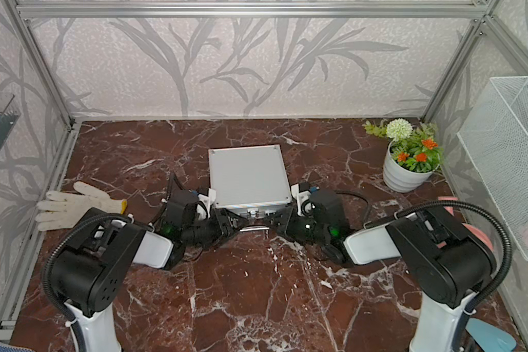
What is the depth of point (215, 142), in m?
1.179
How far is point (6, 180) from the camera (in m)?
0.959
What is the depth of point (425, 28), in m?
1.036
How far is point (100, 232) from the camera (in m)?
0.578
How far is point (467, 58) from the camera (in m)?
1.059
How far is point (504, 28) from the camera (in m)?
0.928
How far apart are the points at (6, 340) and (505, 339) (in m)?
1.065
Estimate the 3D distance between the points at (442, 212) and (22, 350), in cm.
85.0
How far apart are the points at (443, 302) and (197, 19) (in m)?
0.840
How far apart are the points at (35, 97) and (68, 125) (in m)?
0.172
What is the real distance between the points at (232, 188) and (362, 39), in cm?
55.2
